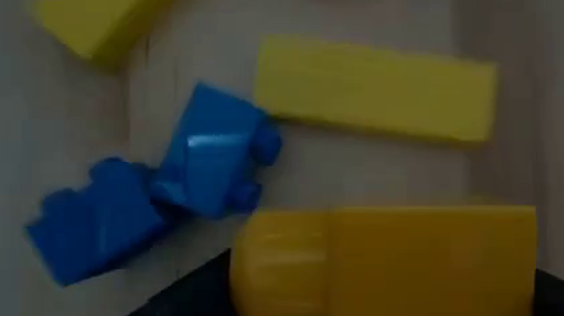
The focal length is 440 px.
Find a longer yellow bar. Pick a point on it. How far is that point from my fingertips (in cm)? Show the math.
Where the fingertips would meet: at (368, 264), depth ≈ 10.9 cm
Longer yellow bar: at (375, 89), depth ≈ 13.3 cm
Ahead = object depth - fingertip depth = 13.3 - 10.9 = 2.4 cm
Right of the fingertips ≈ 0.5 cm
Down from the fingertips ≈ -5.0 cm
Total distance = √(ahead² + right² + down²) = √(2.4² + 0.5² + (-5.0)²) = 5.6 cm
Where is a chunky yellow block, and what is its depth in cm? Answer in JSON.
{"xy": [389, 284], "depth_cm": 8.1}
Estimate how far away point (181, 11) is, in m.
0.15
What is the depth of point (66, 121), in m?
0.15
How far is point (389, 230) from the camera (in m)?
0.08
